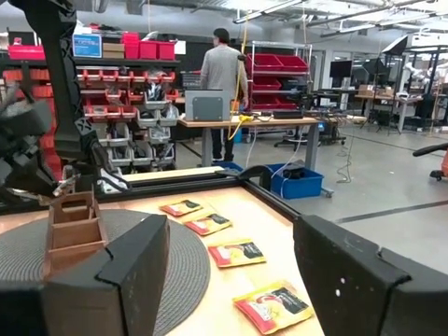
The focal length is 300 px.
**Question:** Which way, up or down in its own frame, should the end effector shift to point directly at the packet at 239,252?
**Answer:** Down

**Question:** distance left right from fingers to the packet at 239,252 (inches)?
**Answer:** 1.8 inches right

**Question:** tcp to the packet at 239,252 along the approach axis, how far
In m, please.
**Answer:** Roughly 0.296 meters

